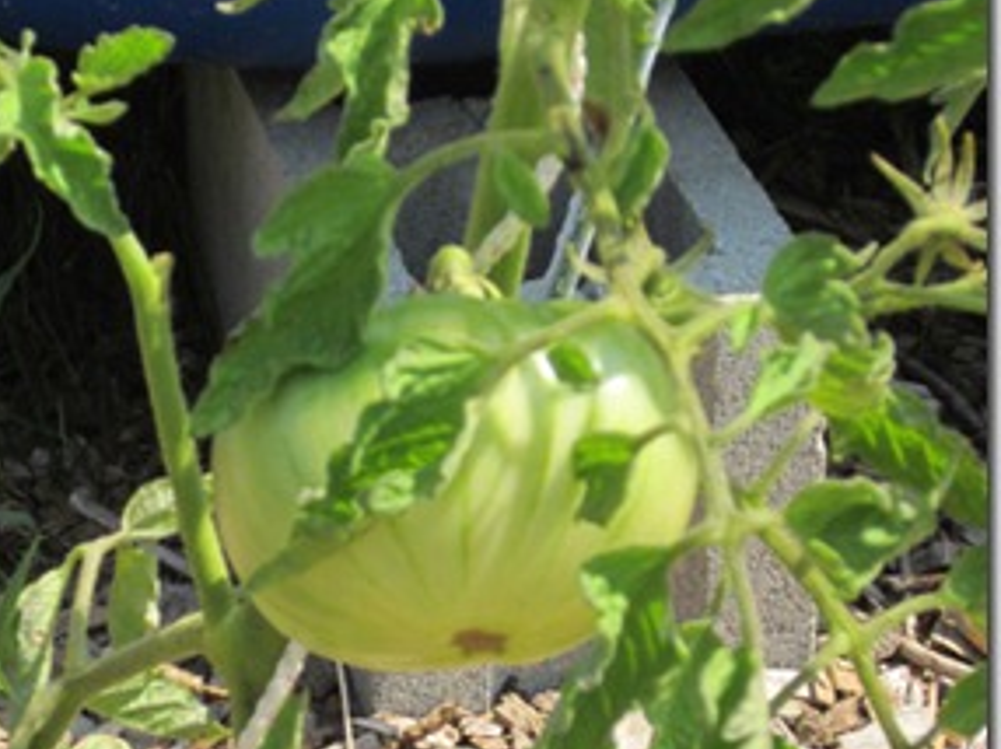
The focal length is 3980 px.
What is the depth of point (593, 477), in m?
0.681
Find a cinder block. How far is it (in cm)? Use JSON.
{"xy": [432, 222], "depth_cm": 169.1}
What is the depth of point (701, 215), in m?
1.571
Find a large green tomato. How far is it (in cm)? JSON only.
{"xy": [477, 516], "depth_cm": 69.8}
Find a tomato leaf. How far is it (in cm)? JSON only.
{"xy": [600, 694], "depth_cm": 67.9}
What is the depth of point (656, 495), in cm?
70.3
